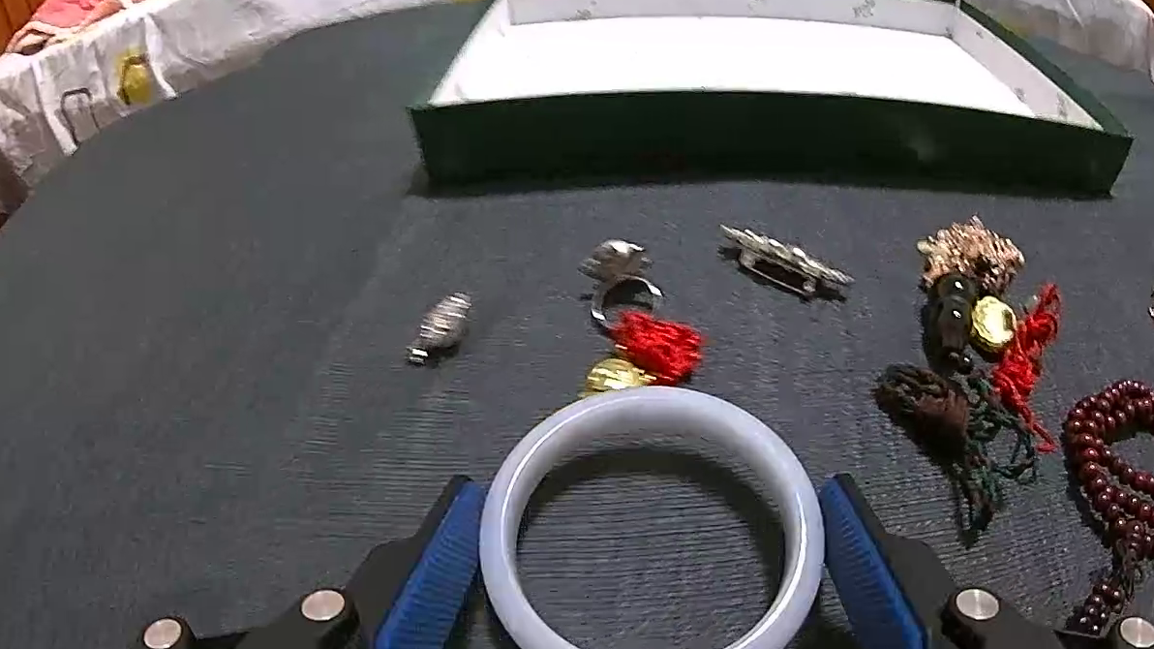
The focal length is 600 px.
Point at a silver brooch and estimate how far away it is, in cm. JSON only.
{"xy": [770, 259], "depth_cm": 18.4}
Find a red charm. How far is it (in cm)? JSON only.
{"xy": [667, 351], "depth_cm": 15.6}
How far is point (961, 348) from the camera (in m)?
0.155
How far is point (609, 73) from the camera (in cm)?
29.5
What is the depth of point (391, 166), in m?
0.239
